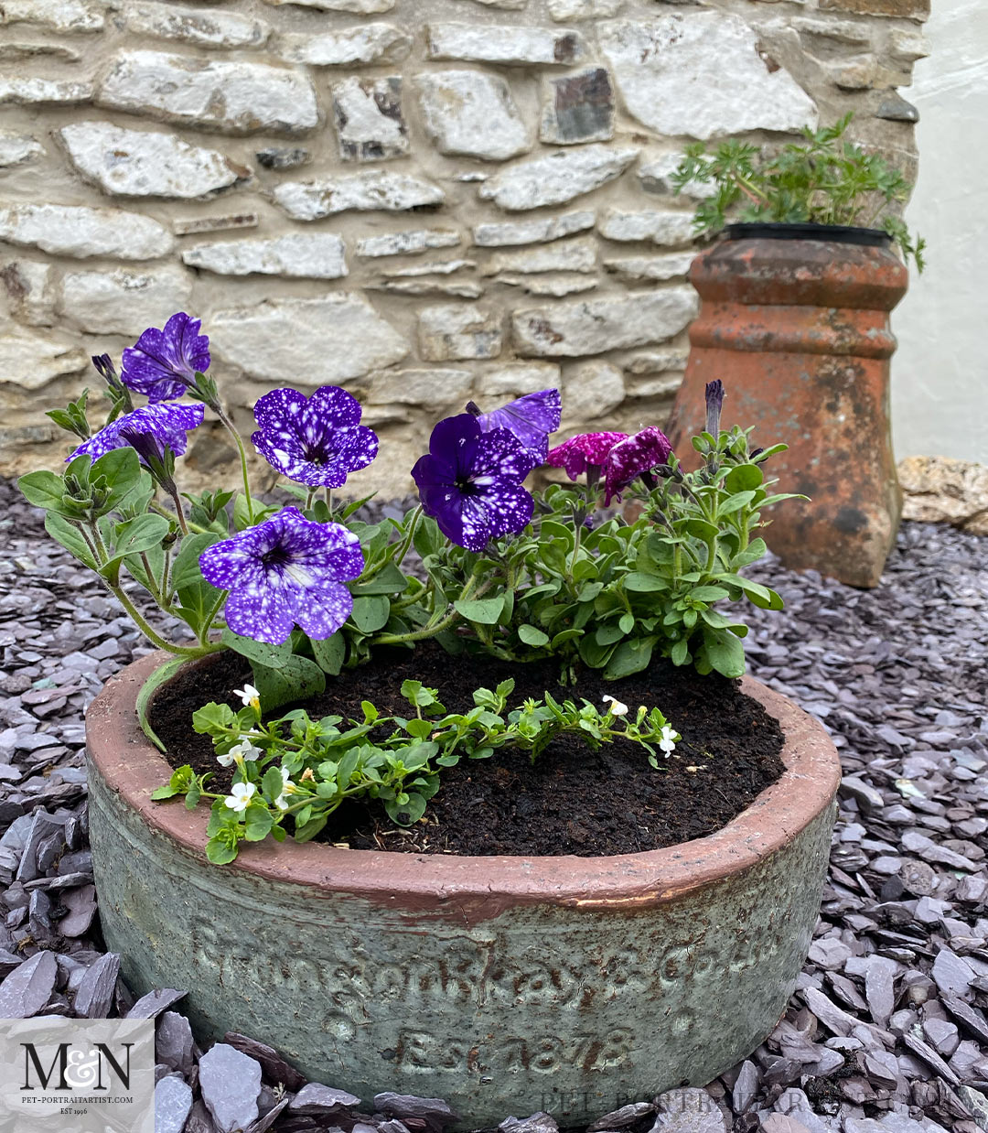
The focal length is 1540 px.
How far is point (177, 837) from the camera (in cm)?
66.6
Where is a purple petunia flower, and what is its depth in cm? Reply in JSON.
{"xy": [285, 577], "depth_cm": 68.4}
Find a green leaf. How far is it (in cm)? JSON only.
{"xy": [150, 693], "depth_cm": 74.1}
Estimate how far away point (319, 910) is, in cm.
64.5
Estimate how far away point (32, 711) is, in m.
0.99
